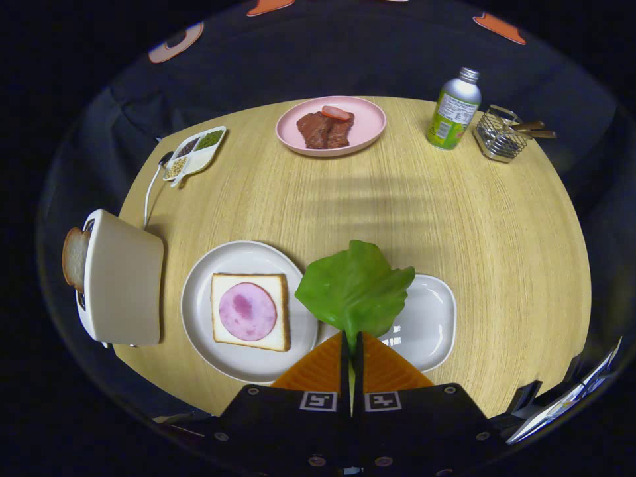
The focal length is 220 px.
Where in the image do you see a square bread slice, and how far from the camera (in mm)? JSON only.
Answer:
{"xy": [223, 328], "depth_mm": 247}

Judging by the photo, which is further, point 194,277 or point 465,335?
point 194,277

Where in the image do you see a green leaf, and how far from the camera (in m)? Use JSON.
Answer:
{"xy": [355, 287], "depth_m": 0.150}

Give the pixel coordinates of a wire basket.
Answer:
[499,135]

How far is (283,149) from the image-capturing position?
0.382m

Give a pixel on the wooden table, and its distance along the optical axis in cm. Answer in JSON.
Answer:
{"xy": [487, 231], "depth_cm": 25.2}

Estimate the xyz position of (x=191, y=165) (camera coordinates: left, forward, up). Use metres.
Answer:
(0.289, 0.398, 0.185)

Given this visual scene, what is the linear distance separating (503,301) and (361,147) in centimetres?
35.3

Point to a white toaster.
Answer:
(122, 278)

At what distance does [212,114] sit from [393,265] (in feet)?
2.907

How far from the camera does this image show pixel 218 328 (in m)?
0.248

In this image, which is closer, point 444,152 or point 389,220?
point 389,220

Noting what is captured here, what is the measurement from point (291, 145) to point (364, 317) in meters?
0.322

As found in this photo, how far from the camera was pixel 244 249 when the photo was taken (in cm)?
28.6

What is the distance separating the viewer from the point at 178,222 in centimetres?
36.0

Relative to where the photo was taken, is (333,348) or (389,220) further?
(389,220)

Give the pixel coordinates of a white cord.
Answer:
[146, 209]

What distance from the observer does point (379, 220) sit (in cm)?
29.0

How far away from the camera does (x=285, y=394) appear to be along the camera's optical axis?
0.065 meters

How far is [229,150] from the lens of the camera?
41.5 centimetres

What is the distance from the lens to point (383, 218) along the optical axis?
29.1 cm

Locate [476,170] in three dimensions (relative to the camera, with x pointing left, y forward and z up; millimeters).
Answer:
(-276, 297, 147)

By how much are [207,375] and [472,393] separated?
397 mm
